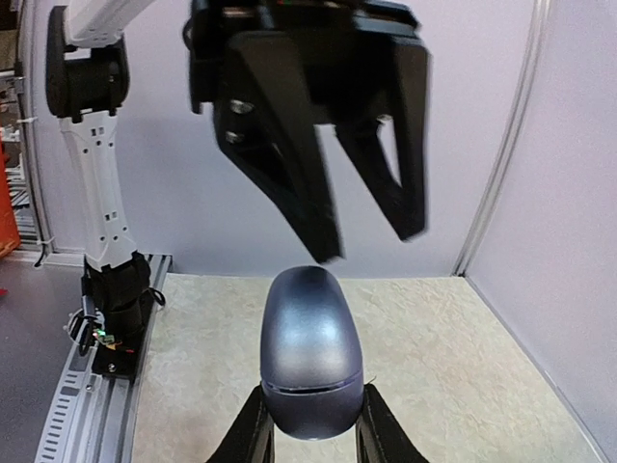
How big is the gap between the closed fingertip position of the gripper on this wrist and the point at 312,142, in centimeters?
8.0

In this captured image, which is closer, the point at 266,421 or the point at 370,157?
the point at 266,421

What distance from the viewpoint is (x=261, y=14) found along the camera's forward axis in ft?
0.31

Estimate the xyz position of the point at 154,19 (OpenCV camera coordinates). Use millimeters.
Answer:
(-261, -353, 432)

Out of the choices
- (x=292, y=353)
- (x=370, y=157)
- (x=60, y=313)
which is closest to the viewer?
(x=292, y=353)

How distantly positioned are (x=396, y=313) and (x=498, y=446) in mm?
326

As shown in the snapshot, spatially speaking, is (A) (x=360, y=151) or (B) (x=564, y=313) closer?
(A) (x=360, y=151)

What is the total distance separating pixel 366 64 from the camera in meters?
0.12

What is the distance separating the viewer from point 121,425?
1.049 feet

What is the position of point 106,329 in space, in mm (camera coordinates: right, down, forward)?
(-294, 143, 399)

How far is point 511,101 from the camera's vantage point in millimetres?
625

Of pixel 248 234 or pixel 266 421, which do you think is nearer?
pixel 266 421

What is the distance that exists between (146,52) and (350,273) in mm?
635

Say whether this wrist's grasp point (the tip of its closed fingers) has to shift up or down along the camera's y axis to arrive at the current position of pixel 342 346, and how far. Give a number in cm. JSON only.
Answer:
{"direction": "up", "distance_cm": 2.4}

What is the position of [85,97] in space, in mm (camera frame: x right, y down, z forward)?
(-242, -143, 277)

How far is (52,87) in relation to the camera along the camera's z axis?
259mm

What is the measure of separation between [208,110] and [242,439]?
0.56m

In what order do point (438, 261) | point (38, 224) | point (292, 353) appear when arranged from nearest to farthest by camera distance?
1. point (292, 353)
2. point (38, 224)
3. point (438, 261)

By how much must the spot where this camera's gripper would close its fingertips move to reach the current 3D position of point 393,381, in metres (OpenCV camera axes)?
(0.131, 0.186, 0.378)

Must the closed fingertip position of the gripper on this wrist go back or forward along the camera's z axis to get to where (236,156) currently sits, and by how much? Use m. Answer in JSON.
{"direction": "forward", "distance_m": 0.037}

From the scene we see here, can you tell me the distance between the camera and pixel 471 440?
37.5cm

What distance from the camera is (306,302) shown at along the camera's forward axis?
0.287 ft

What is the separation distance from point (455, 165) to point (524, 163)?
171 mm

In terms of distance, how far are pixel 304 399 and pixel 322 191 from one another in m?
0.06

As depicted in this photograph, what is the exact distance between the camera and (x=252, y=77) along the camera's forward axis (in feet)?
0.30

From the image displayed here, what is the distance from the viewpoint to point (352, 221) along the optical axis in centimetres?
69.8

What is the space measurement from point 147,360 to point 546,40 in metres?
1.00
